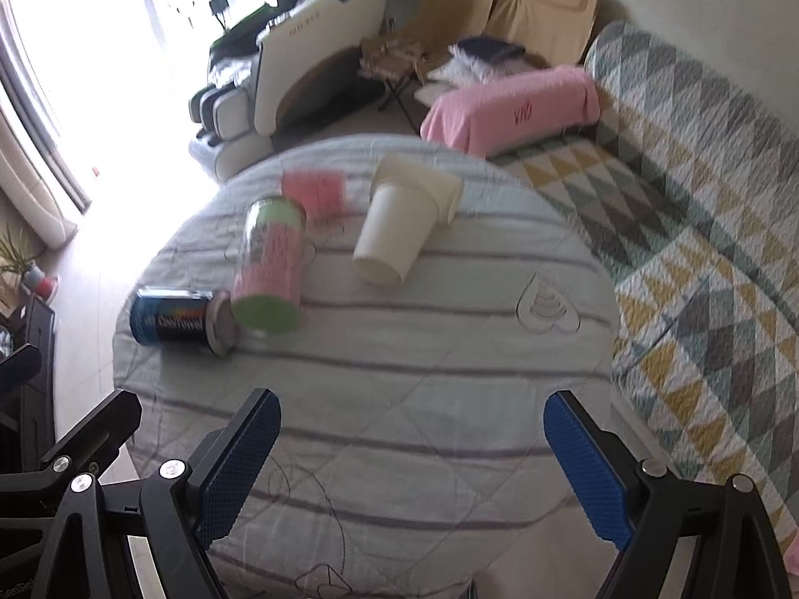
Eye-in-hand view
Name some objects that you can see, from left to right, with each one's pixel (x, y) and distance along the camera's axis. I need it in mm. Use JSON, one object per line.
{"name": "blue can", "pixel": [159, 316], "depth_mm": 285}
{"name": "pink and green container", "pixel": [266, 291], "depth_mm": 292}
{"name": "pink block", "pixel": [321, 193], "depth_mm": 377}
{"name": "white cup", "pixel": [401, 216], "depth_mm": 335}
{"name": "pink towel", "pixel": [482, 120], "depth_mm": 859}
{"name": "dark pillow", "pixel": [489, 50], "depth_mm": 1149}

